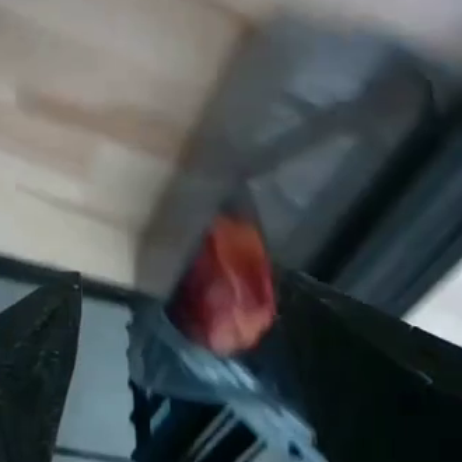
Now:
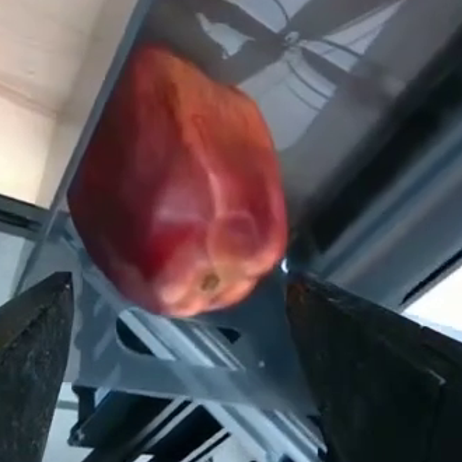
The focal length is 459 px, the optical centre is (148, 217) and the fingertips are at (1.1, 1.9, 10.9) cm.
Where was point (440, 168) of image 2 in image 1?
[378, 257]
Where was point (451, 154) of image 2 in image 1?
[384, 244]
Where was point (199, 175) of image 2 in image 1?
[227, 277]
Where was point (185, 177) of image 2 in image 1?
[221, 278]
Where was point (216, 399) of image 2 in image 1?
[249, 408]
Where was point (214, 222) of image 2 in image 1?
[237, 301]
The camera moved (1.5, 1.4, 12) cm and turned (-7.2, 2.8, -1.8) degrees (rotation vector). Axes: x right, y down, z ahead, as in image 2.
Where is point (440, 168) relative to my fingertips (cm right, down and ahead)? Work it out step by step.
Same point in image 1: (378, 257)
Lens distortion: small
Corrected for the turn = (378, 257) rotated by (7.2, -2.8, 1.8) degrees = (349, 206)
Disparity in x = 349 - 440 = -91 px
Pixels from centre = 349 - 148 = 201 px
Depth = (focal length * move right - pixels from centre * move ahead) / disparity = (459 * 1.5 - 201 * 12) / (-91) = (688.5 - 2412) / (-91) = -1723.5 / (-91) = 18.9 cm
Right of the camera = (x - centre x) * depth / focal length = (440 - 148) * 18.9 / 459 = 12.0 cm
Down from the camera = (y - centre y) * depth / focal length = (168 - 217) * 18.9 / 459 = -2.0 cm
Offset = (right, down, depth) - fingertips = (12.0, -2.0, 18.9) - (1.1, 1.9, 10.9) = (10.9, -3.9, 8.0) cm
Between the fingers? no
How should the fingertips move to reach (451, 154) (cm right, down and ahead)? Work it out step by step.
Same point in image 1: (384, 244)
Lens distortion: small
Corrected for the turn = (384, 244) rotated by (7.2, -2.8, 1.8) degrees = (356, 193)
Disparity in x = 356 - 451 = -95 px
Pixels from centre = 356 - 148 = 208 px
Depth = (focal length * move right - pixels from centre * move ahead) / disparity = (459 * 1.5 - 208 * 12) / (-95) = (688.5 - 2496) / (-95) = -1807.5 / (-95) = 19.0 cm
Right of the camera ≈ 12.7 cm
Down from the camera ≈ -2.6 cm
Offset = (right, down, depth) - fingertips = (12.7, -2.6, 19.0) - (1.1, 1.9, 10.9) = (11.6, -4.5, 8.1) cm
Between the fingers? no
